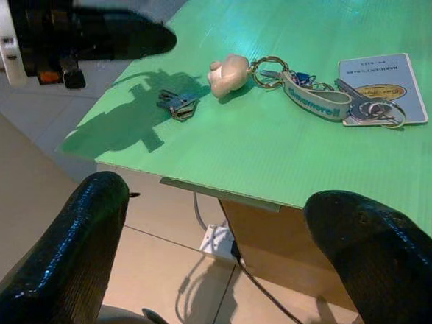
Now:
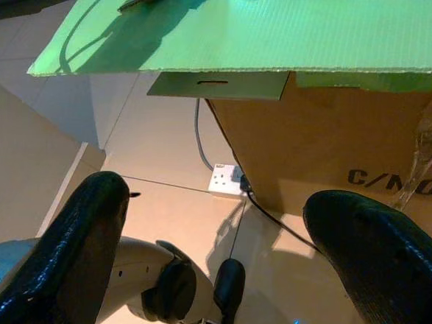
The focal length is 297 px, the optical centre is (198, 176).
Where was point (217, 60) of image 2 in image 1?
[228, 181]
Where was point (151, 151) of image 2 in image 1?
[148, 201]
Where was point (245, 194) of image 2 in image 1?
[235, 258]
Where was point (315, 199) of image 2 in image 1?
on the gripper
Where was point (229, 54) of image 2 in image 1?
[239, 178]
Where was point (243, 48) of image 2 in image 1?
[252, 176]
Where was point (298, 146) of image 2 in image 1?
[290, 231]
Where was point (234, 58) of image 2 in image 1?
[243, 183]
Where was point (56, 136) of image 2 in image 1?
[57, 177]
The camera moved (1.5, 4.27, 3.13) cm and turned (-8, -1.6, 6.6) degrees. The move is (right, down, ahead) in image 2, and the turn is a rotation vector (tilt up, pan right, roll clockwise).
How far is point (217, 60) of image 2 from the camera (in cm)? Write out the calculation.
Same point in image 1: (228, 181)
Lens distortion: small
Without the rotation = (228, 181) rotated by (8, 1.6, -6.6) degrees = (235, 135)
Disparity in y = 135 - 60 = 75 px
Pixels from centre = 135 - 176 = -41 px
Depth = (focal length * move down - pixels from centre * move ahead) / disparity = (297 * 4.27 - (-41) * 3.13) / 75 = (1268.19 - (-128.33)) / 75 = 1396.52 / 75 = 18.6 cm
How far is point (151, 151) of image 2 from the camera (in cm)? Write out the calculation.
Same point in image 1: (148, 201)
Lens distortion: small
Without the rotation = (148, 201) rotated by (8, 1.6, -6.6) degrees = (157, 165)
Disparity in y = 165 - 151 = 14 px
Pixels from centre = 165 - 176 = -11 px
Depth = (focal length * move down - pixels from centre * move ahead) / disparity = (297 * 4.27 - (-11) * 3.13) / 14 = (1268.19 - (-34.43)) / 14 = 1302.62 / 14 = 93.0 cm
